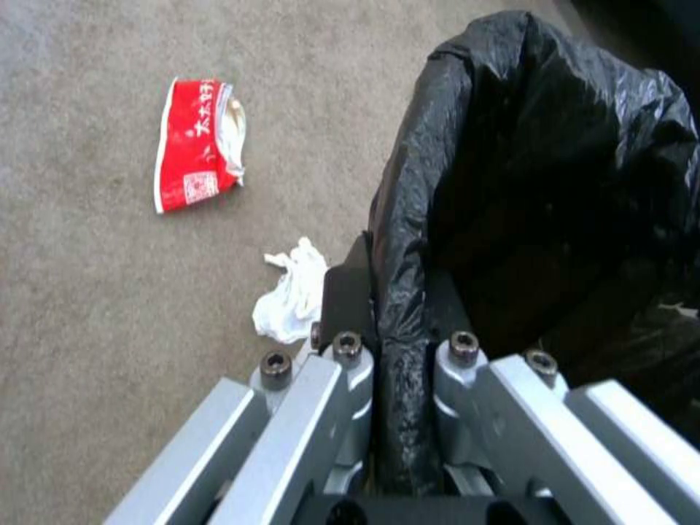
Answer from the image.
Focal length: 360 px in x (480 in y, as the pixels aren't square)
- What is the Euclidean distance between point (20,215) and point (10,160)? [centimetres]
- My estimate is 5.4 centimetres.
- What is the Euclidean distance between point (17,160) and point (289,262)? [centimetres]
- My estimate is 29.3 centimetres.
- What is the Euclidean distance between point (682,213) and point (676,246)? [centimetres]
- My estimate is 1.5 centimetres.
- How far away from the viewer does point (289,262) sit? [centimetres]
- Somewhere near 42.3 centimetres.
- Work out whether point (682,213) or point (17,160) is the more distant one.
- That's point (17,160).
- Between point (20,215) and point (676,246), which is nearer the lens?
- Should be point (676,246).
- What depth does the camera see point (10,160) at? [centimetres]
- 36.6 centimetres from the camera.
- Camera distance of point (564,276)? [centimetres]
- 19.4 centimetres, roughly.
